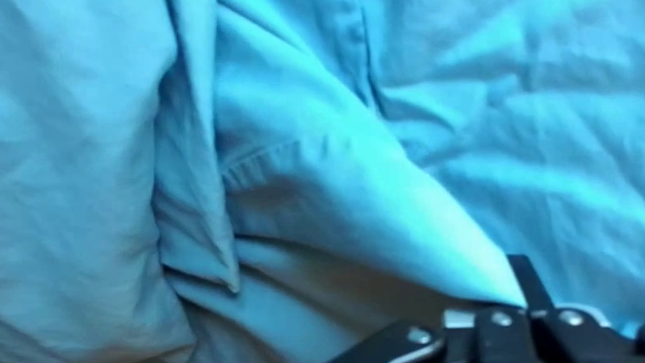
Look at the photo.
I need to know: is the spot at (405,245) nearer the camera than the spot at (399,344) is? Yes or no?
Answer:
No.
So how far away from us is the spot at (477,264) in this picture? Answer in m.
Answer:
0.131
I need to know if the spot at (424,226) is closer than 0.07 m to the camera. Yes or no?
Answer:
No.
